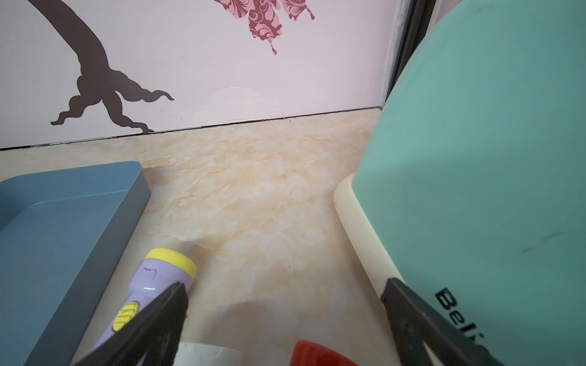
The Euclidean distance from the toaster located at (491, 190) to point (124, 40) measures 20.7 inches.
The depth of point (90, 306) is 7.2 inches.
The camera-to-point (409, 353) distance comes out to 3.1 inches.
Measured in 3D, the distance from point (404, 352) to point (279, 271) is 5.2 inches.
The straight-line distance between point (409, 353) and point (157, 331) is 3.7 inches.
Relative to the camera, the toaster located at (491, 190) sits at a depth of 3.5 inches.
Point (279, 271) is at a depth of 7.8 inches.
